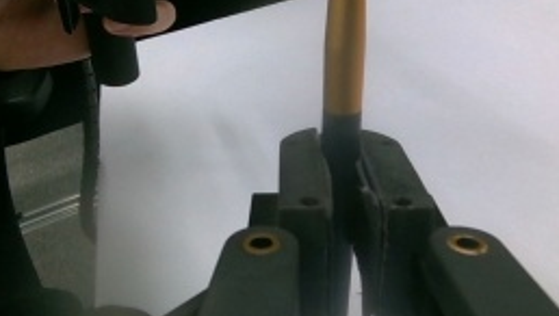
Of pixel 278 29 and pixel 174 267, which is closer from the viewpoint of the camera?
pixel 174 267

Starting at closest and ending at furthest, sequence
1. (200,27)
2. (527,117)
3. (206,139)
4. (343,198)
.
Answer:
1. (343,198)
2. (527,117)
3. (206,139)
4. (200,27)

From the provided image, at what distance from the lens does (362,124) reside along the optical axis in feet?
1.076

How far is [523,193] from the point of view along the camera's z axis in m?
0.254

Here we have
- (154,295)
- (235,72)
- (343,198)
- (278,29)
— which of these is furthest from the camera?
(278,29)

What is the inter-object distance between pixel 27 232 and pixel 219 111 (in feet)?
3.957

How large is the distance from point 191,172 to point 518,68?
25.2cm

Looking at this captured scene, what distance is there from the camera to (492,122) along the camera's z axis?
0.993ft

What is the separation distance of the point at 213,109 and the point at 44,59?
0.467 feet

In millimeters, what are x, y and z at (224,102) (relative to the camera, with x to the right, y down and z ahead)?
(-45, -46, 387)

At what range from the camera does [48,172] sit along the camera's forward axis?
1.564 m

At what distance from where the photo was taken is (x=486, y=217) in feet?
0.808

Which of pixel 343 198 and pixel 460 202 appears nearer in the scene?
pixel 343 198

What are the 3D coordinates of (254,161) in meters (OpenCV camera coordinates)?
(-0.017, 0.002, 0.321)

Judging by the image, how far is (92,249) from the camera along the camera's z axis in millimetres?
1255

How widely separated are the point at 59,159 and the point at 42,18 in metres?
1.501

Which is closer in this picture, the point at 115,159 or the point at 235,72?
the point at 115,159

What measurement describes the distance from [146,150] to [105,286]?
0.398ft

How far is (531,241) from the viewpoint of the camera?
23.0 centimetres

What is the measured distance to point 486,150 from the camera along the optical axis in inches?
11.20

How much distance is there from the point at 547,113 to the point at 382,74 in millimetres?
123

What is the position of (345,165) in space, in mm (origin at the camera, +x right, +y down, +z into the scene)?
(12, 1, 84)

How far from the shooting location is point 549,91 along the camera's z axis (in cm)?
31.6
